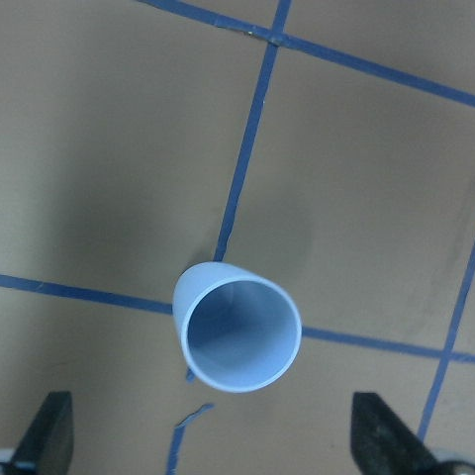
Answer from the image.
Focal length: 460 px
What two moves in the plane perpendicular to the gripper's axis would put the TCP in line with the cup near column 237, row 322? Right by 0.039m and down by 0.037m
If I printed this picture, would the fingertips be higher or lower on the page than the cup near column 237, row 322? Lower
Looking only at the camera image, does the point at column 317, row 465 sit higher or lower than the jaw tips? Lower
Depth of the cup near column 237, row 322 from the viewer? Around 0.384m
